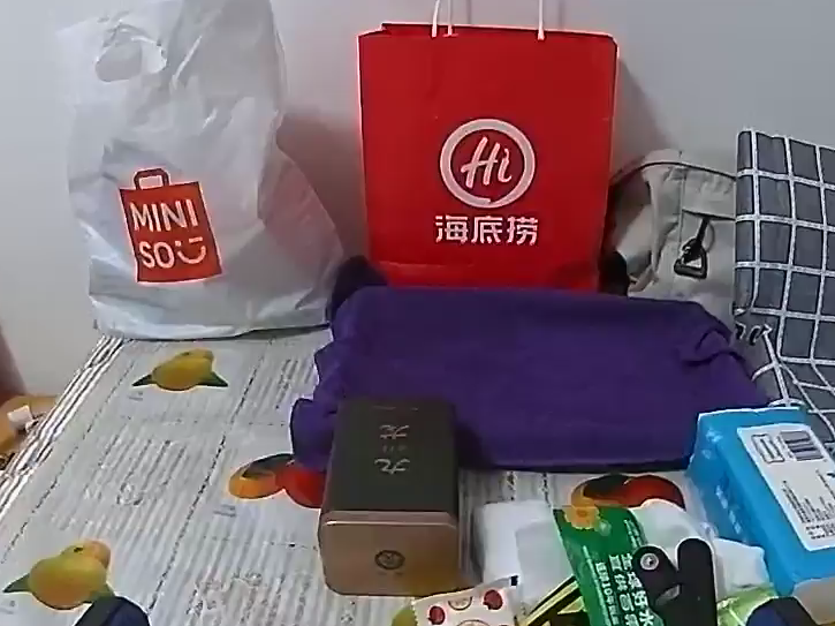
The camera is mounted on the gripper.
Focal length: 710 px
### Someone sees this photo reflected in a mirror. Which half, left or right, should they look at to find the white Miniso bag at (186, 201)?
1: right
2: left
1: right

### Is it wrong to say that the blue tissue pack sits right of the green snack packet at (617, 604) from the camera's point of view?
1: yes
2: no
2: no

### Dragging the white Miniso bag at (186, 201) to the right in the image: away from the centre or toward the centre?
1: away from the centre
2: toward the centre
2: toward the centre

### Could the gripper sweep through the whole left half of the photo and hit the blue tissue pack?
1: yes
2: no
2: no

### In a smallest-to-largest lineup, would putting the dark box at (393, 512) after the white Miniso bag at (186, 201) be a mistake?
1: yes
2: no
1: yes

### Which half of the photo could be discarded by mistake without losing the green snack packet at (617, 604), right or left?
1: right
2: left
2: left

